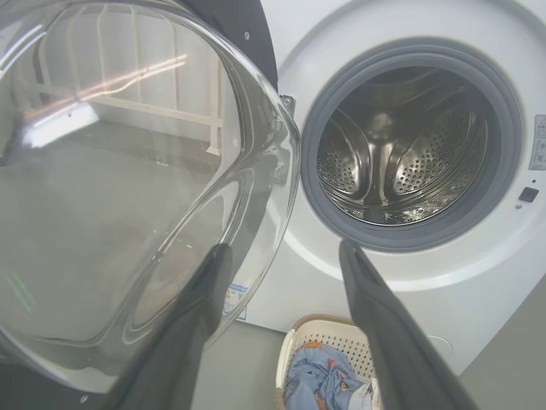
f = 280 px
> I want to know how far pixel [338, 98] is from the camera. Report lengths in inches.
16.4 in.
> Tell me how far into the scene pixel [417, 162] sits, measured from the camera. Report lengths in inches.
30.1 in.
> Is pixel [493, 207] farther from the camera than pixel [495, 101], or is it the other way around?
Pixel [493, 207].
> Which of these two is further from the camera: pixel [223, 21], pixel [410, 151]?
Pixel [410, 151].
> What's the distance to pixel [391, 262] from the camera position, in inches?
20.4 in.
